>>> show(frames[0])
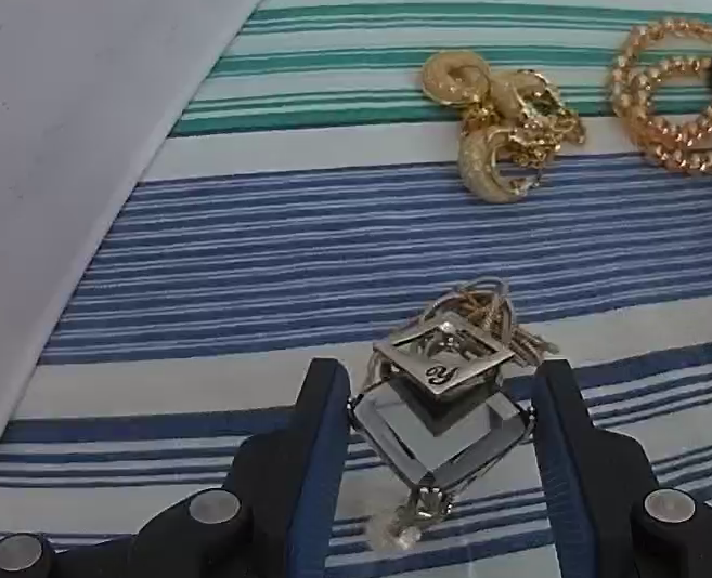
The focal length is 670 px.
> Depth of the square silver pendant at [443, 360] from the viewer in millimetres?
123 millimeters
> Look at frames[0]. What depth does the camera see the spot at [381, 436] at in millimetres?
124 millimeters
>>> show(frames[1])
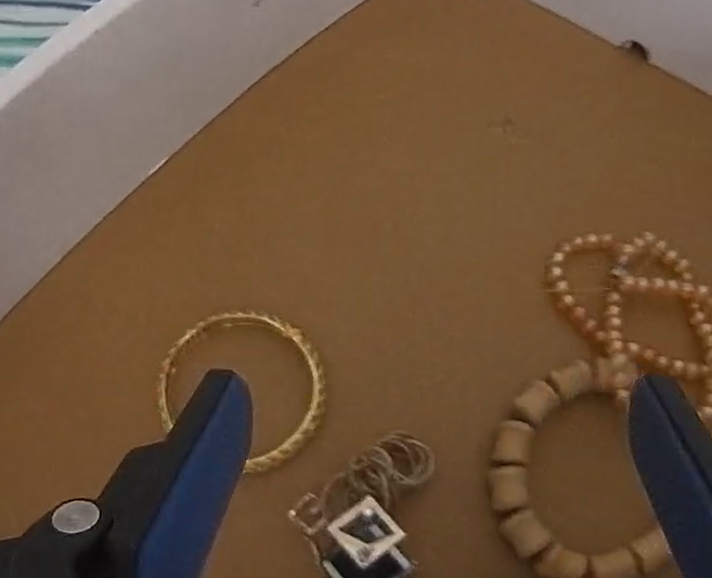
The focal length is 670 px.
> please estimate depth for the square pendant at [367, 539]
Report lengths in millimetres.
220 millimeters
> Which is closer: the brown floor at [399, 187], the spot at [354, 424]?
the spot at [354, 424]
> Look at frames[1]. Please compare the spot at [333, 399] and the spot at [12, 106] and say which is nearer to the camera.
the spot at [12, 106]
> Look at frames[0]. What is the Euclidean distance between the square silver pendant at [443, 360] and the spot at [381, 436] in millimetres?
19 millimeters
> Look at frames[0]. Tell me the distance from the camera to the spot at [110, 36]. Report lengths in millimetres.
138 millimeters
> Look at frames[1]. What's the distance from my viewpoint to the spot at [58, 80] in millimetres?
226 millimeters
